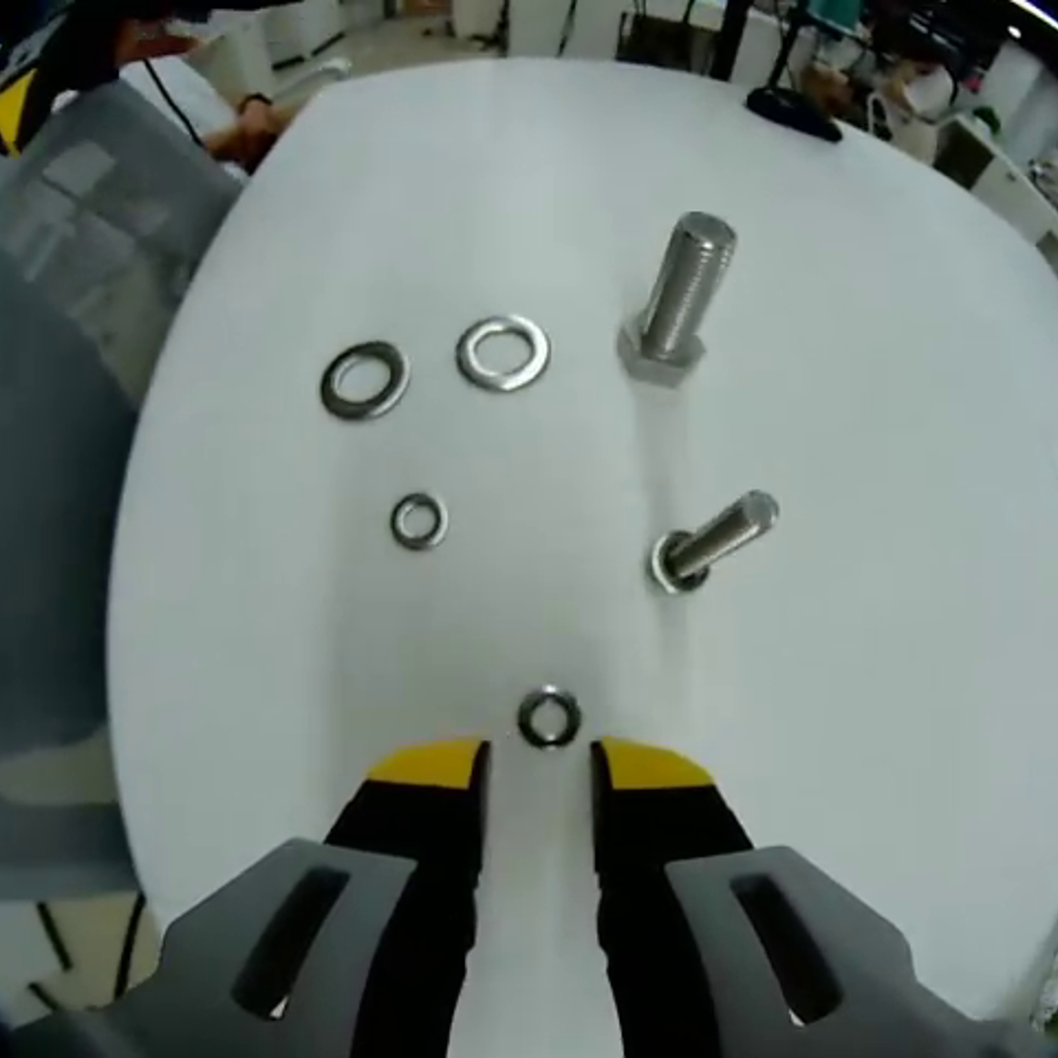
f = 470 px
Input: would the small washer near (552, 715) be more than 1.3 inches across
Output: No
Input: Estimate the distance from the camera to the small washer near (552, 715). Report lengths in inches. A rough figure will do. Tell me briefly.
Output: It's roughly 5 inches from the lens.
